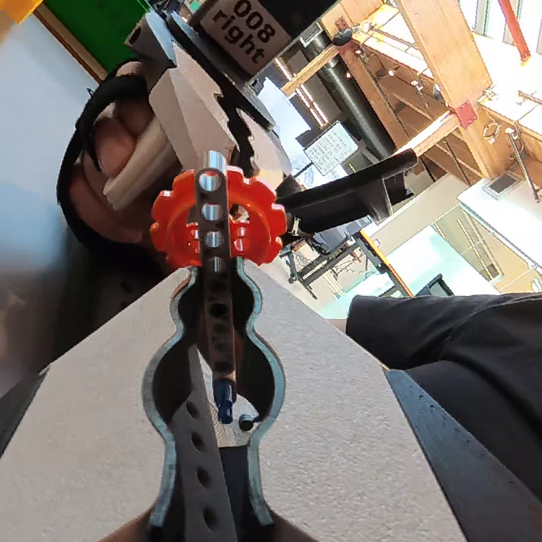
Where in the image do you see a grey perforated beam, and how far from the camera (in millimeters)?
(212, 207), 134 millimeters

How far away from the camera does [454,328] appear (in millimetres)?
420

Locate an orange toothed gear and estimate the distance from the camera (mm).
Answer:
(175,225), 147 mm

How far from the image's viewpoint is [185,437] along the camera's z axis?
24.8 cm

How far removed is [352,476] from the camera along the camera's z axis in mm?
75

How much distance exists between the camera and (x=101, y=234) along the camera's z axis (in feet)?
0.90
